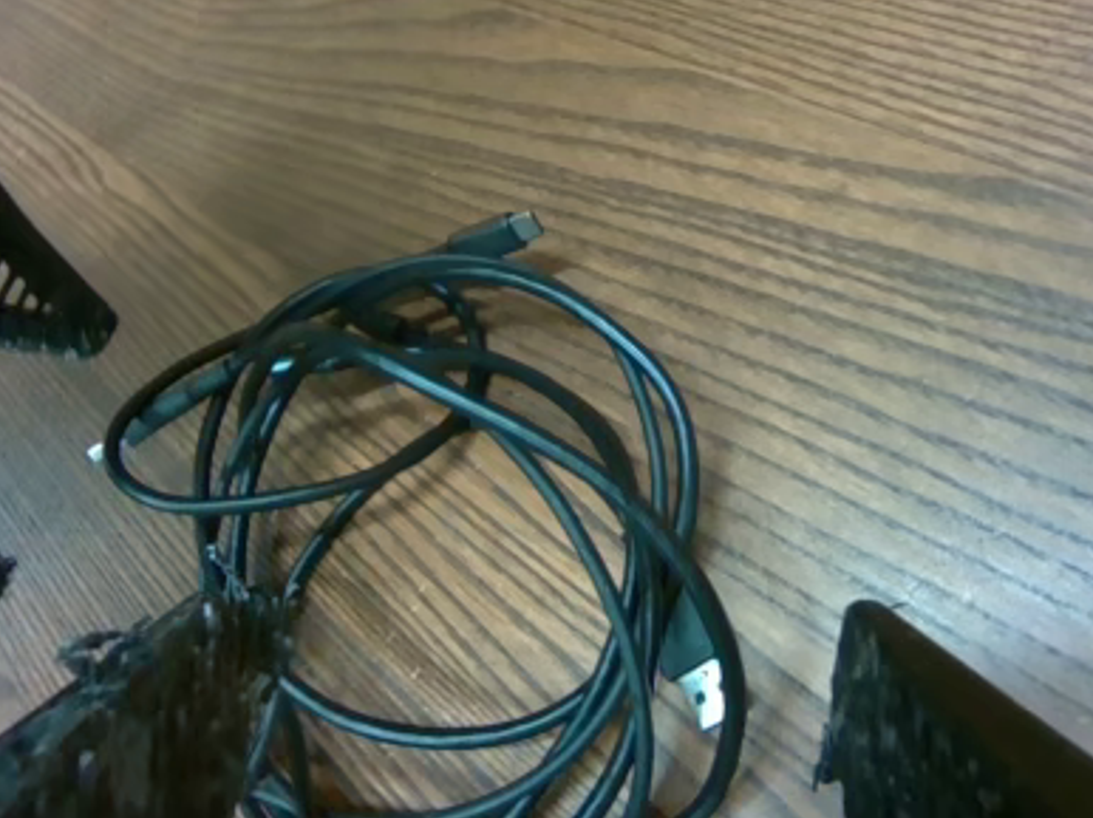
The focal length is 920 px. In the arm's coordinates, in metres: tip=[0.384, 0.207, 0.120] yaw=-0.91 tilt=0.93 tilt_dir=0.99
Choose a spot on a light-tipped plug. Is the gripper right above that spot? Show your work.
Light-tipped plug: pixel (697, 689)
Going straight down, the gripper lands at: (786, 695)
Offset right in the picture ≈ -0.019 m
Offset up in the picture ≈ 0.001 m
Picture right, in the arm's axes = (cos(yaw), sin(yaw)) = (cos(-0.91), sin(-0.91)) = (0.614, -0.790)
Picture up, in the arm's axes = (-sin(yaw), cos(yaw)) = (0.790, 0.614)
Move = offset right * picture right + offset up * picture up = -0.019 * (0.614, -0.790) + 0.001 * (0.790, 0.614) = (-0.011, 0.016) m
Goal = tip + move = (0.384, 0.207) + (-0.011, 0.016) = (0.373, 0.223) m
Length of the move = sqrt((-0.011)^2 + 0.016^2) = 0.019 m
Lined up (within 0.02 m)? 0.019 < 0.02, so yes
